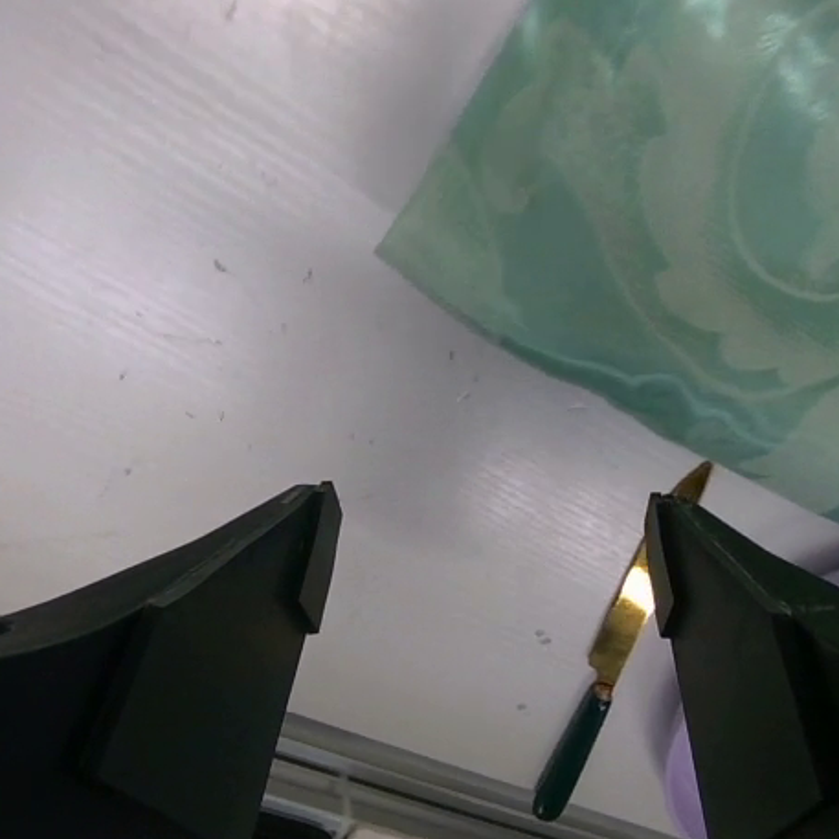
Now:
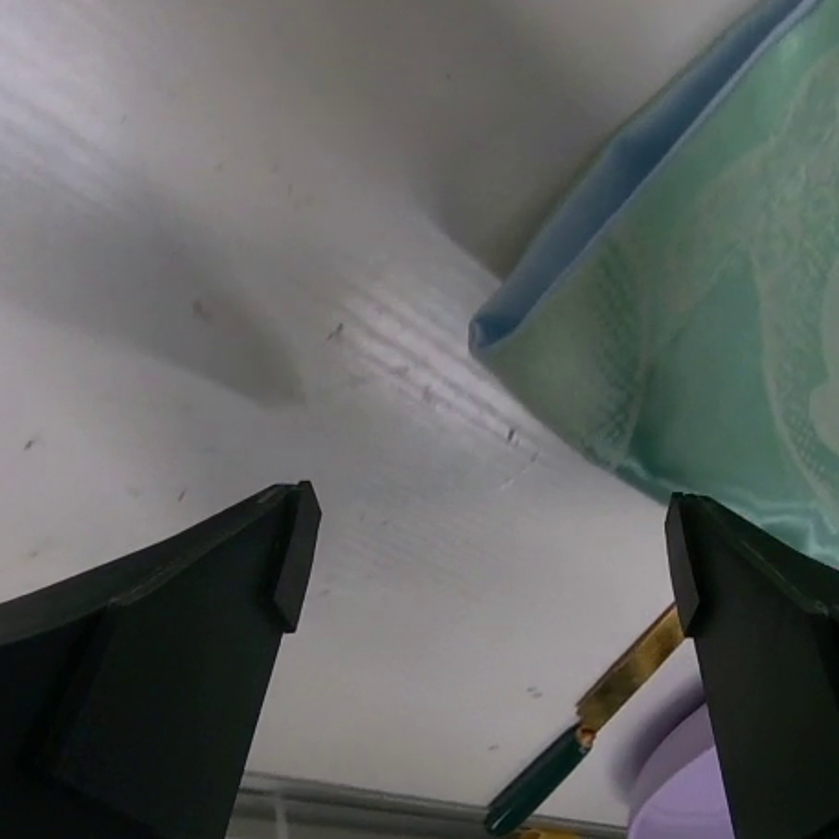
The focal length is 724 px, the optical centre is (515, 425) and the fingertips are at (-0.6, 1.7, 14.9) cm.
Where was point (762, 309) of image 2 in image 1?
[586, 208]
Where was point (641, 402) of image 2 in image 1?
[497, 276]
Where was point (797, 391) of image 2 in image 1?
[640, 275]
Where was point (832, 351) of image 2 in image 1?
[665, 243]
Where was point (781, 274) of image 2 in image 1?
[592, 181]
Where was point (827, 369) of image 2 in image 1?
[665, 258]
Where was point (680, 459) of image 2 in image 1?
[555, 333]
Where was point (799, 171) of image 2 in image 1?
[582, 107]
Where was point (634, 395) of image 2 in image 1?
[490, 269]
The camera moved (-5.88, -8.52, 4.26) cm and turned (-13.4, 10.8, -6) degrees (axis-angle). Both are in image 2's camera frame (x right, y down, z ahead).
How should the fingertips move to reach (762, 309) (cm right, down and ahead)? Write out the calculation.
Same point in image 1: (586, 208)
Lens distortion: small
Corrected for the turn = (586, 208) rotated by (13.4, -10.8, 6) degrees = (483, 9)
Disparity in y = 9 - 309 = -300 px
Pixels from centre = 9 - 425 = -416 px
Depth = (focal length * move down - pixels from centre * move ahead) / disparity = (724 * (-8.52) - (-416) * 4.26) / (-300) = (-6168.48 - (-1772.16)) / (-300) = -4396.32 / (-300) = 14.7 cm
Right of the camera = (x - centre x) * depth / focal length = (762 - 515) * 14.7 / 724 = 5.0 cm
Down from the camera = (y - centre y) * depth / focal length = (309 - 425) * 14.7 / 724 = -2.4 cm
Offset = (right, down, depth) - fingertips = (5.0, -2.4, 14.7) - (-0.6, 1.7, 14.9) = (5.6, -4.1, -0.2) cm
Between the fingers? no
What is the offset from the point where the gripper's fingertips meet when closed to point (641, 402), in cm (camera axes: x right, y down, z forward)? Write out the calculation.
Same point in image 1: (497, 276)
Lens distortion: small
Corrected for the turn = (497, 276) rotated by (13.4, -10.8, 6) degrees = (378, 72)
Disparity in y = 72 - 402 = -330 px
Pixels from centre = 72 - 425 = -353 px
Depth = (focal length * move down - pixels from centre * move ahead) / disparity = (724 * (-8.52) - (-353) * 4.26) / (-330) = (-6168.48 - (-1503.78)) / (-330) = -4664.7 / (-330) = 14.1 cm
Right of the camera = (x - centre x) * depth / focal length = (641 - 515) * 14.1 / 724 = 2.5 cm
Down from the camera = (y - centre y) * depth / focal length = (402 - 425) * 14.1 / 724 = -0.4 cm
Offset = (right, down, depth) - fingertips = (2.5, -0.4, 14.1) - (-0.6, 1.7, 14.9) = (3.1, -2.1, -0.8) cm
Between the fingers? no
